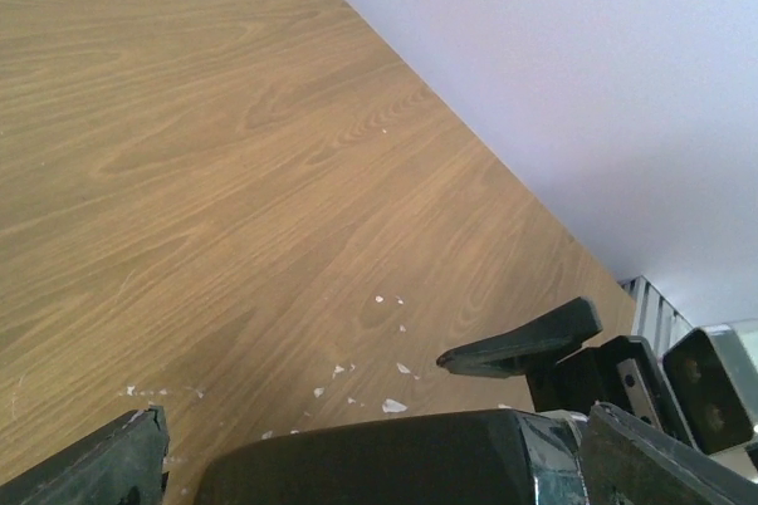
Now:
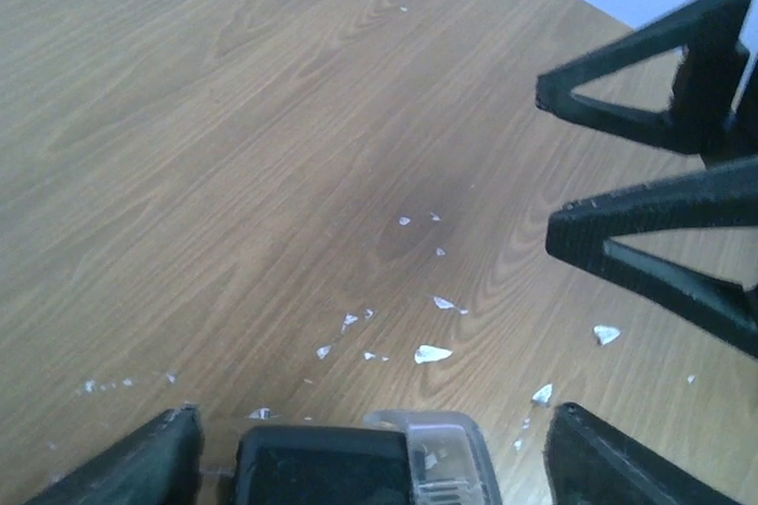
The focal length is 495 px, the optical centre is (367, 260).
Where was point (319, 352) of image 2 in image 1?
[316, 392]
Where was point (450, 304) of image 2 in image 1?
[408, 370]
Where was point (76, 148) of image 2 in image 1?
[125, 176]
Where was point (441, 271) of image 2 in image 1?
[403, 344]
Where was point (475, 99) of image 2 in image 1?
[430, 216]
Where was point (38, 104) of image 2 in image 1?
[93, 127]
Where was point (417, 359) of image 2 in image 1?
[384, 409]
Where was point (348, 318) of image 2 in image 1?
[337, 368]
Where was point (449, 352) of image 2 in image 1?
[405, 407]
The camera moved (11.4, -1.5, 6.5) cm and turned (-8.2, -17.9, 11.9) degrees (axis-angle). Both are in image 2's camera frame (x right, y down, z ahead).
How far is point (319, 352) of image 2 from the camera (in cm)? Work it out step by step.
Match in image 1: (316, 392)
Lens distortion: small
Without the rotation = (316, 392) rotated by (8.2, 17.9, -11.9) degrees = (492, 312)
Shift in x = 492 - 319 = 173 px
Pixels from centre = 492 - 367 = 125 px
Depth = (focal length × move right - pixels from centre × move ahead) / shift = (495 × 11.4 - 125 × 6.5) / 173 = (5643 - 812.5) / 173 = 4830.5 / 173 = 27.9 cm
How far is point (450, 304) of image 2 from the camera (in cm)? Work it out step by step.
Match in image 1: (408, 370)
Lens distortion: small
Without the rotation = (408, 370) rotated by (8.2, 17.9, -11.9) degrees = (586, 275)
Shift in x = 586 - 450 = 136 px
Pixels from centre = 586 - 367 = 219 px
Depth = (focal length × move right - pixels from centre × move ahead) / shift = (495 × 11.4 - 219 × 6.5) / 136 = (5643 - 1423.5) / 136 = 4219.5 / 136 = 31.0 cm
